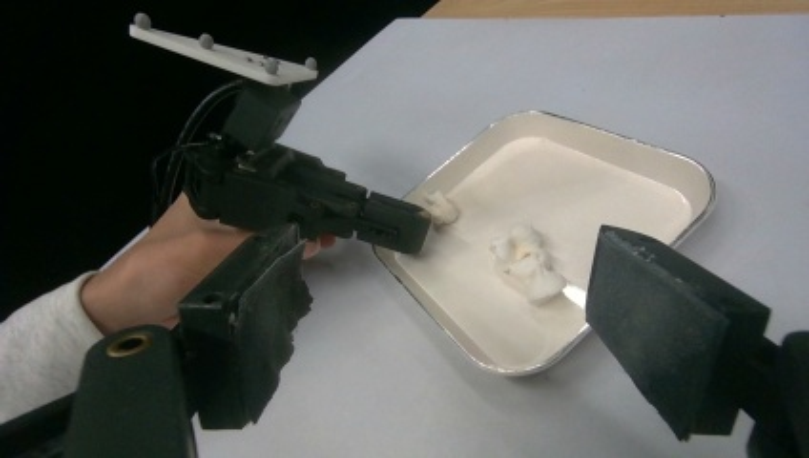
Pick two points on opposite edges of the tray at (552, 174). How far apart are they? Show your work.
Physical size ≈ 15.0 cm
Edges: (438, 322), (625, 137)
Size in pixels = √((625 − 438)² + (322 − 137)²) = 263 px
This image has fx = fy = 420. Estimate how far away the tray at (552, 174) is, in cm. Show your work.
Distance from the camera = focal length × physical size ÷ size in pixels = 420 × 15.0 ÷ 263 = 24.0 cm
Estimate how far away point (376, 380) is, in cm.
22.9
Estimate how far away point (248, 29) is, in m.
0.905
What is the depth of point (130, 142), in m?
0.879
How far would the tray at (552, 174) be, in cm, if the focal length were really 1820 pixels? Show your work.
Distance from the camera = focal length × physical size ÷ size in pixels = 1820 × 15.0 ÷ 263 = 103.8 cm
